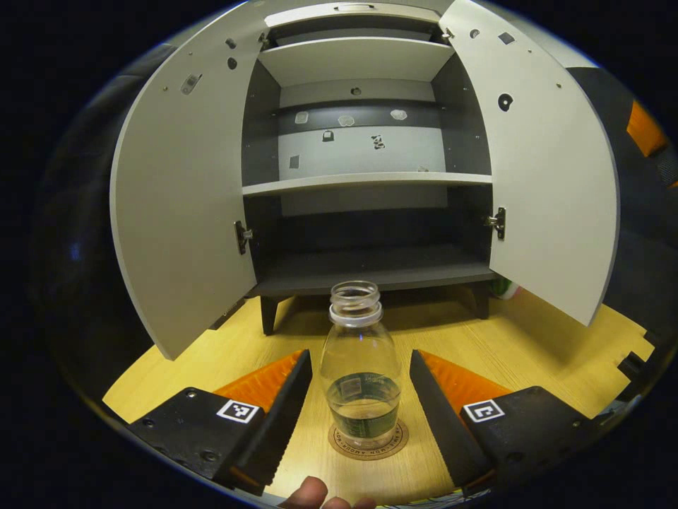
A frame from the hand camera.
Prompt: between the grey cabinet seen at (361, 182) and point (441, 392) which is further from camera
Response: The grey cabinet seen at (361, 182)

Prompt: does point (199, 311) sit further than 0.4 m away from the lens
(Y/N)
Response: N

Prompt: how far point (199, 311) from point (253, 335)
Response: 0.242 m

